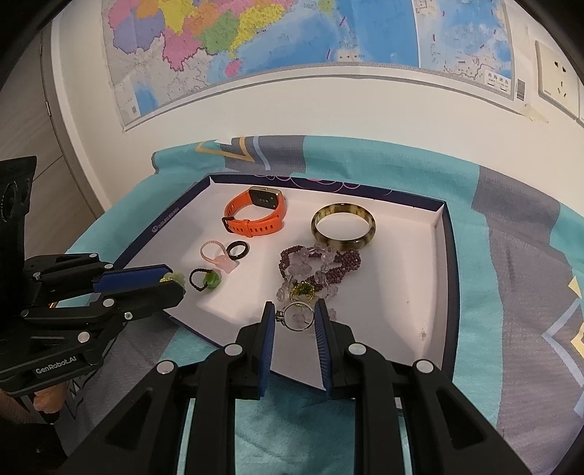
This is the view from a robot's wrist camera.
Estimate the distance from the camera to pixel (396, 125). 23.8 centimeters.
Answer this for the image: pixel (147, 257) closer to the camera than pixel (230, 314)? True or false? False.
Of the two, pixel (151, 303) and pixel (242, 260), which one is farther back? Pixel (242, 260).
Let me check the distance from pixel (460, 119) to pixel (242, 260). 31.2 centimeters.
Pixel (417, 189) from pixel (147, 257), distance? 34.6 centimeters.
